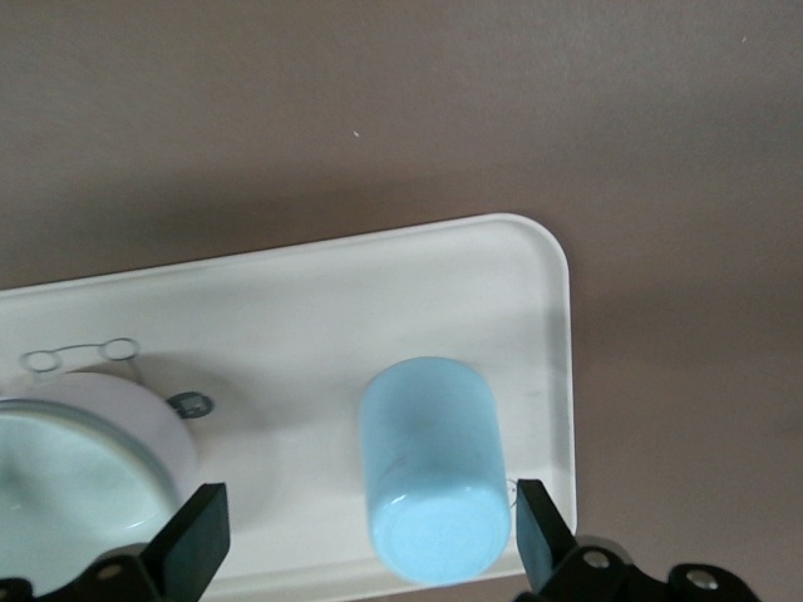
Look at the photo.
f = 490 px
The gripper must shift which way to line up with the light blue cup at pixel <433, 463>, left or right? right
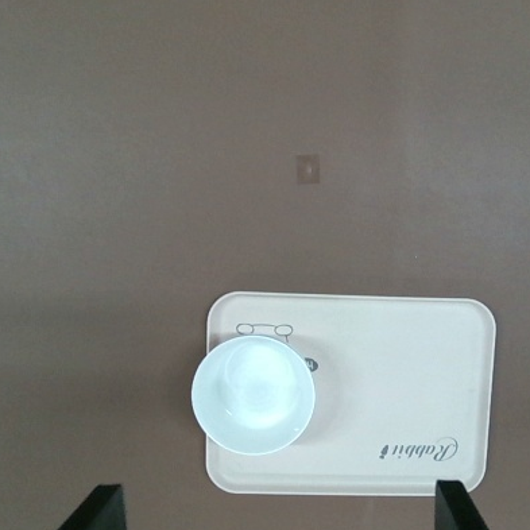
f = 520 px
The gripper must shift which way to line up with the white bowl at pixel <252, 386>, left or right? left
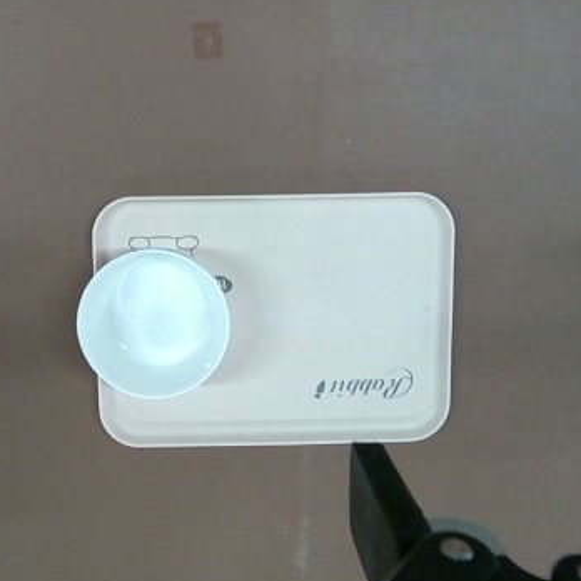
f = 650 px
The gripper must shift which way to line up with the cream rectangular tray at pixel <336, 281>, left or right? right
